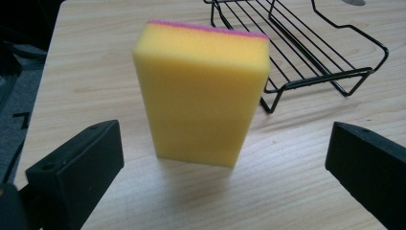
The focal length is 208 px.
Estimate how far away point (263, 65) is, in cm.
10.2
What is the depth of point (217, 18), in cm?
34.4
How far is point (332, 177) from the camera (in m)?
0.183
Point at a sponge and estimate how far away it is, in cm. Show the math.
Position in the image: (203, 90)
Edges: (140, 86), (256, 102)
Size in the image = sqrt((256 - 140)^2 + (102 - 86)^2) = 117 px
True size: about 6.7 cm
Distance = focal length * true size / size in the image = 208 * 6.7 / 117 = 11.9 cm
